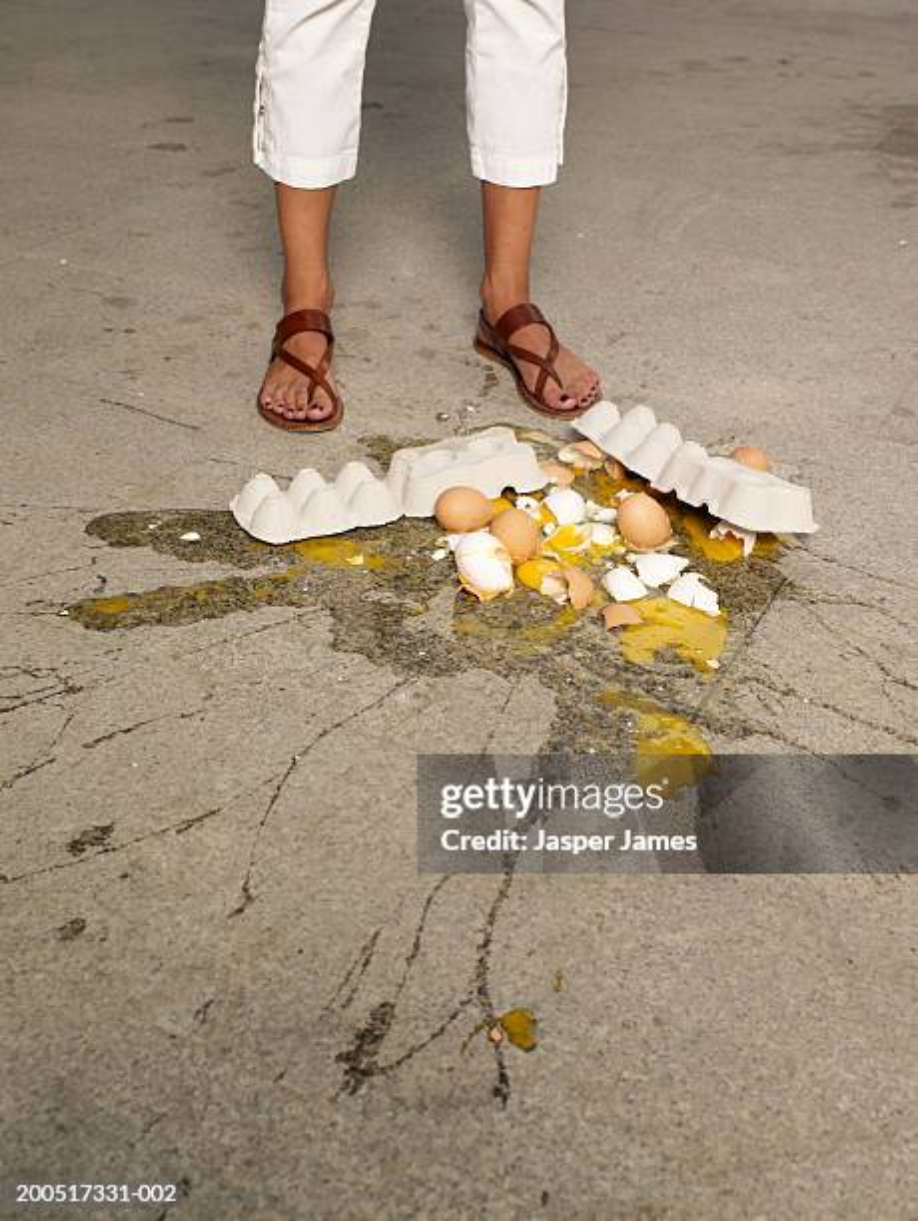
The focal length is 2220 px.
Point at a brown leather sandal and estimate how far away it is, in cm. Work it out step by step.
Location: (513, 354)
Edge pixels: (483, 312), (573, 417)
Span in the image = √((573 − 483)² + (417 − 312)²) = 138 px
Physical span ≈ 15.4 cm
Distance from the camera = focal length × physical span / span in the image = 2220 × 15.4 / 138 = 247.7 cm
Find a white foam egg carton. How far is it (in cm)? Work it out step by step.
Location: (390, 491)
Edge pixels: (238, 519), (533, 455)
Span in the image = √((533 − 238)² + (519 − 455)²) = 302 px
Physical span ≈ 29.1 cm
Distance from the camera = focal length × physical span / span in the image = 2220 × 29.1 / 302 = 213.9 cm
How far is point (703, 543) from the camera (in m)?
2.140
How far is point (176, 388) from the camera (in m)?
2.435
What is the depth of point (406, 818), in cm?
179.4
